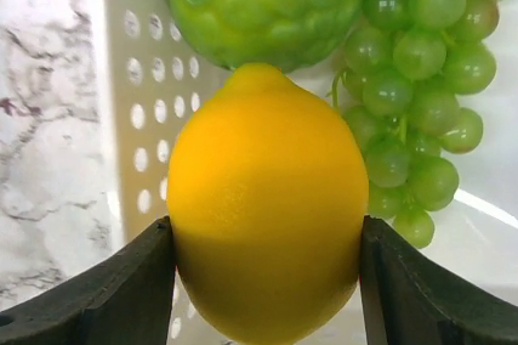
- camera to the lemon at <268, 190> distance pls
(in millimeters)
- The lemon at <268, 190> sits about 122 millimeters away.
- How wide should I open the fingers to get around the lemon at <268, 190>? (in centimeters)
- I'd estimate 5.4 centimeters.
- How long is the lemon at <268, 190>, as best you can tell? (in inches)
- About 3.1 inches.
